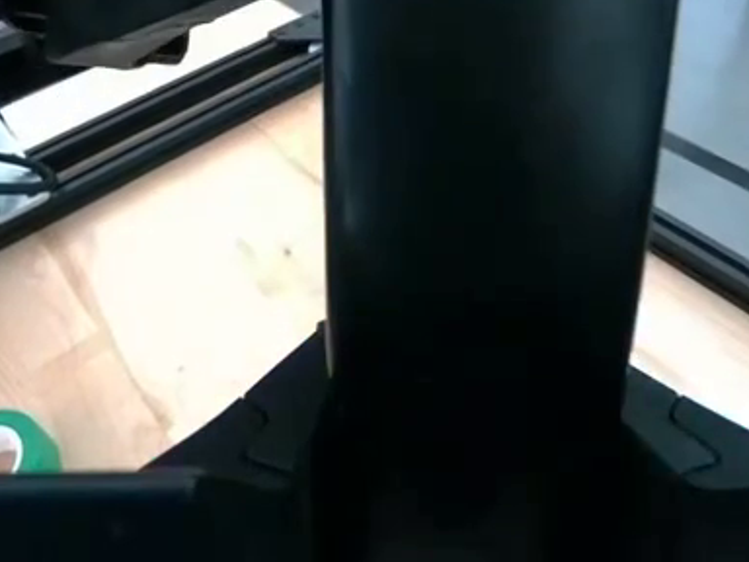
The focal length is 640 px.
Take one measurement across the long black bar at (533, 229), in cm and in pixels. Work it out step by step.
Actual size ≈ 3.4 cm
Edge pixels: (328, 228), (646, 230)
Size in pixels = sqrt((646 - 328)^2 + (230 - 228)^2) = 318 px
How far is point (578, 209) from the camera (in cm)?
6.6
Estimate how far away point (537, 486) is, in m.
0.07
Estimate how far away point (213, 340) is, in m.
0.39
